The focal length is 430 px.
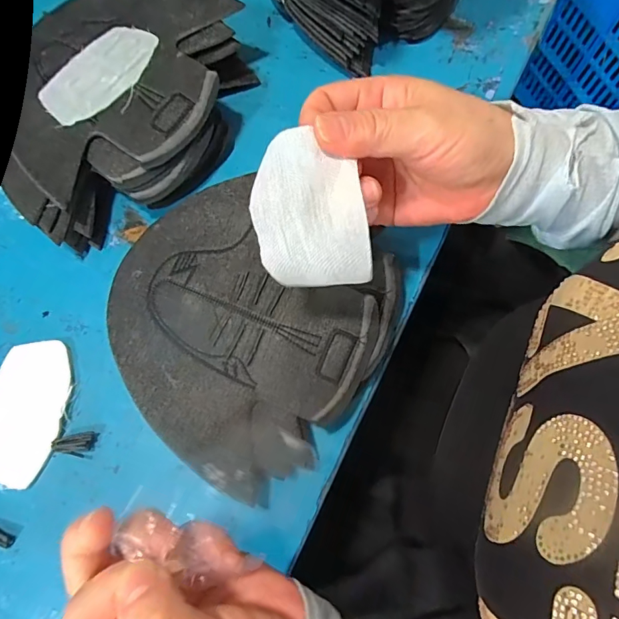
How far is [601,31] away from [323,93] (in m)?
0.756

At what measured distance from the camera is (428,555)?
0.362 meters

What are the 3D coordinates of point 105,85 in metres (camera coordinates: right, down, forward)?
(-0.151, -0.166, 0.318)

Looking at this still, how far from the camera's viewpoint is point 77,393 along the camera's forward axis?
1.001 feet

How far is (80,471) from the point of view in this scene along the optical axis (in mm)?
291

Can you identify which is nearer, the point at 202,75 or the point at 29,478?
the point at 29,478

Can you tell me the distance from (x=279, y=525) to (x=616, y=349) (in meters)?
0.214

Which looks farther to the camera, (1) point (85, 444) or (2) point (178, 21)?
(2) point (178, 21)

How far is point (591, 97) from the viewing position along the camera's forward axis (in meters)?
0.765

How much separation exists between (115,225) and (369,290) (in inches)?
8.28

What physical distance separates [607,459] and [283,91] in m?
0.352

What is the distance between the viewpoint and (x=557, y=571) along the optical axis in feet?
0.503

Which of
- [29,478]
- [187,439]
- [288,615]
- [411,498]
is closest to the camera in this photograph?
[288,615]

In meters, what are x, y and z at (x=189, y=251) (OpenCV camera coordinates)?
(-0.083, -0.040, 0.298)

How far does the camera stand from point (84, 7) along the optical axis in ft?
1.143

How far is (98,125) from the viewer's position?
0.313 m

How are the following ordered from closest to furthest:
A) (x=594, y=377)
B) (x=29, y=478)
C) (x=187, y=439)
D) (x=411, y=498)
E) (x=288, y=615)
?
(x=594, y=377) < (x=288, y=615) < (x=187, y=439) < (x=29, y=478) < (x=411, y=498)

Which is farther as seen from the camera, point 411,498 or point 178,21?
point 411,498

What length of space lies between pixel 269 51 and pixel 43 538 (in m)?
0.420

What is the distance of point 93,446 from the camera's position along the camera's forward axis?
0.295m

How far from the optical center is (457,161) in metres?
0.208

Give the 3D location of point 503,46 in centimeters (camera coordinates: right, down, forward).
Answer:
(17.2, -23.3, 38.0)

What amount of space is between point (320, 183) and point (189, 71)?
19.2 centimetres
